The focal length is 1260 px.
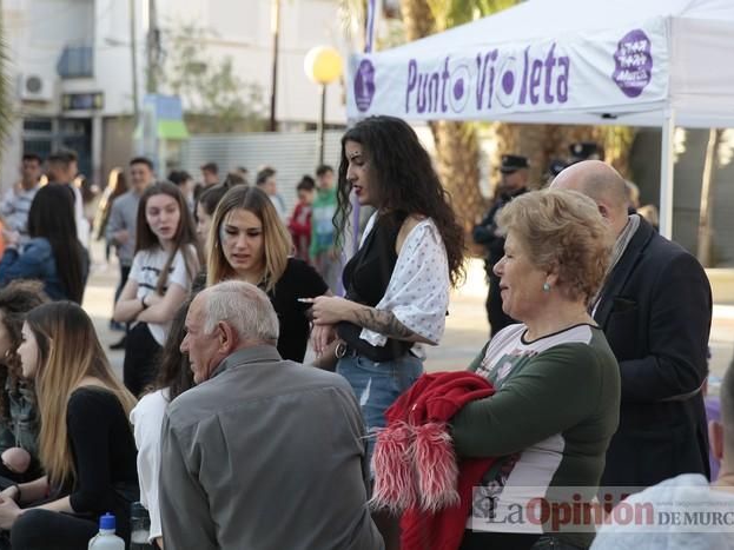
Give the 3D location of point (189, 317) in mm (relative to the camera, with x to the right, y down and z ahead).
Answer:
(-481, 115, 3418)

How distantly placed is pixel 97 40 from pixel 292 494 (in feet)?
151

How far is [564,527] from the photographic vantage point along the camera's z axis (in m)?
2.94

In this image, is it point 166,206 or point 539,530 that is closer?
point 539,530

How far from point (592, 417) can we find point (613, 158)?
58.0 ft

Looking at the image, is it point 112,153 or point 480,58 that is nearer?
point 480,58

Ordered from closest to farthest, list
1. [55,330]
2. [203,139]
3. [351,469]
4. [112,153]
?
[351,469] < [55,330] < [203,139] < [112,153]

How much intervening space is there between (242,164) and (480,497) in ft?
83.7

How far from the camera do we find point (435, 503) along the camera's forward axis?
2.94 m

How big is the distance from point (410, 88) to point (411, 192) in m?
2.94

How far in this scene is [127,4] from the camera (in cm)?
4572

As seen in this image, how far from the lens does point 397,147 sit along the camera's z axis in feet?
15.0

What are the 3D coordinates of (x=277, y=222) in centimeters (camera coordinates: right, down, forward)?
(-36, -21, 506)

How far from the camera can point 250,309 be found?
3.37 metres

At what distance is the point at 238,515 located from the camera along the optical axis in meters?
3.21

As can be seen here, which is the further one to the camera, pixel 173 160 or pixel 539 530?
pixel 173 160

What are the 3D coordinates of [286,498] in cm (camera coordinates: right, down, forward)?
(-21, 58, 328)

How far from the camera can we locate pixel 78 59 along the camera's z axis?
47.8 m

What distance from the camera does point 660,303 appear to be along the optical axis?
3.84 m

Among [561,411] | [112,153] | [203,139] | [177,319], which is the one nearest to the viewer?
[561,411]

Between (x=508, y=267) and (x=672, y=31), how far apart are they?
10.1ft

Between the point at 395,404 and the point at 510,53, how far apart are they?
155 inches

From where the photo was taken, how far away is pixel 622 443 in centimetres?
394
